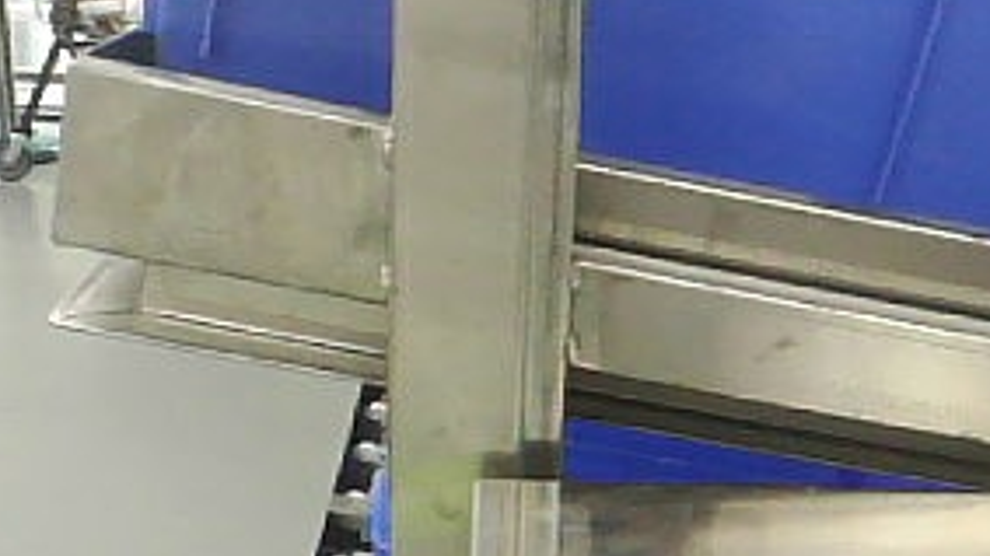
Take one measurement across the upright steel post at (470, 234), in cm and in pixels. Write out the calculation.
Physical size ≈ 6.1 cm
Edges: (395, 233), (573, 237)
Size in pixels = √((573 - 395)² + (237 - 233)²) = 178 px
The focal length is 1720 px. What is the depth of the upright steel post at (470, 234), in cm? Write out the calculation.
Depth = focal length × physical size / size in pixels = 1720 × 6.1 / 178 = 58.9 cm
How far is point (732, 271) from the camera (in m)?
0.650
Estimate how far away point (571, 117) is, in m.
0.575
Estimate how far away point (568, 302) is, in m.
0.603
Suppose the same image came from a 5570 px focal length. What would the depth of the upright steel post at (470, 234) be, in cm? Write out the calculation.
Depth = focal length × physical size / size in pixels = 5570 × 6.1 / 178 = 190.9 cm
